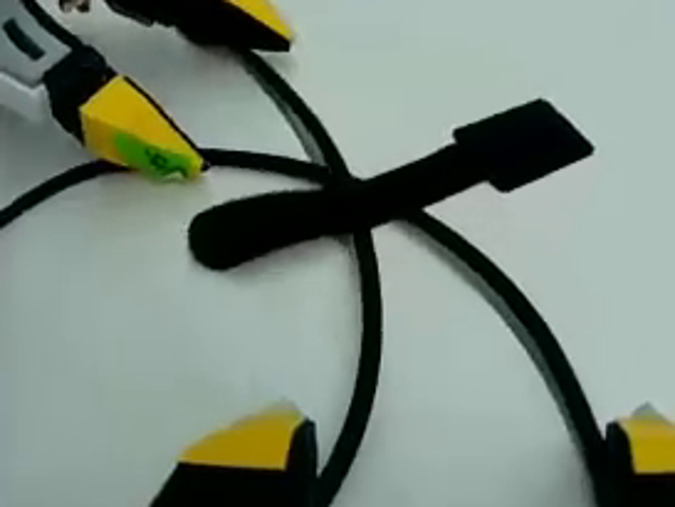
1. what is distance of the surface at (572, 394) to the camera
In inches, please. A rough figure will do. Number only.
5
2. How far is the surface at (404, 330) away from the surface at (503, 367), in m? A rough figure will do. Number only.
0.03
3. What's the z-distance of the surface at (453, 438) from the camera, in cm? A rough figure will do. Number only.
13
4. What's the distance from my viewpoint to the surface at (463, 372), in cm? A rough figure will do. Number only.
14
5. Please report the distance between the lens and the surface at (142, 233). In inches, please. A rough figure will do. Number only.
7
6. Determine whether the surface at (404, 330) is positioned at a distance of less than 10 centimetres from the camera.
no
